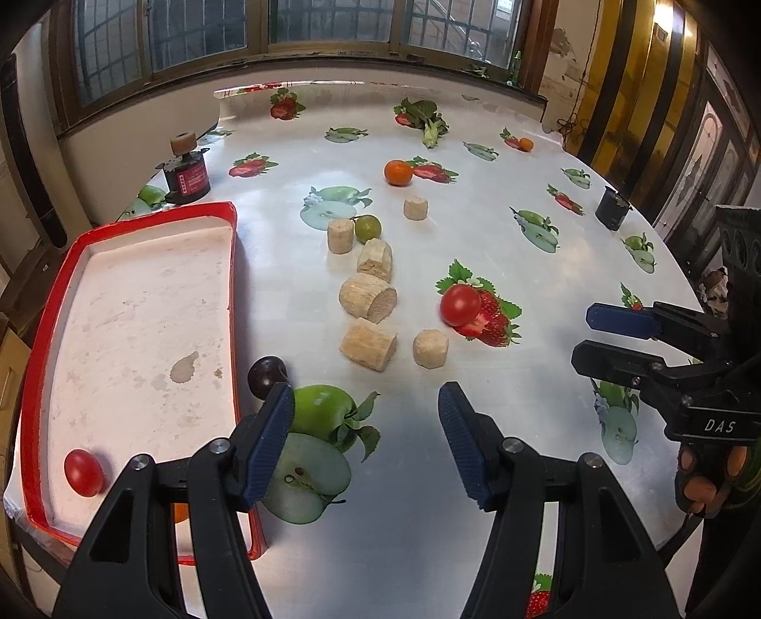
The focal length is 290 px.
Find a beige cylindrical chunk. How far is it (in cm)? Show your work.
Location: (368, 344)
Endpoints: (345, 334), (392, 355)
Size in pixels = sqrt((392 - 345)^2 + (355 - 334)^2) = 51 px
True size ≈ 3.4 cm
Distance from the camera = focal length * true size / size in pixels = 290 * 3.4 / 51 = 19.3 cm
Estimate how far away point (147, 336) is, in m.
0.189
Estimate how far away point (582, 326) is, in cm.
23.9
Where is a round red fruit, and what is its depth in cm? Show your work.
Location: (461, 302)
Endpoints: (443, 321), (475, 289)
Size in pixels = sqrt((475 - 443)^2 + (321 - 289)^2) = 45 px
True size ≈ 3.5 cm
Distance from the camera = focal length * true size / size in pixels = 290 * 3.5 / 45 = 22.6 cm
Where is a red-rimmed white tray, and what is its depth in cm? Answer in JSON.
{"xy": [131, 370], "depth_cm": 16.9}
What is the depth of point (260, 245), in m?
0.269
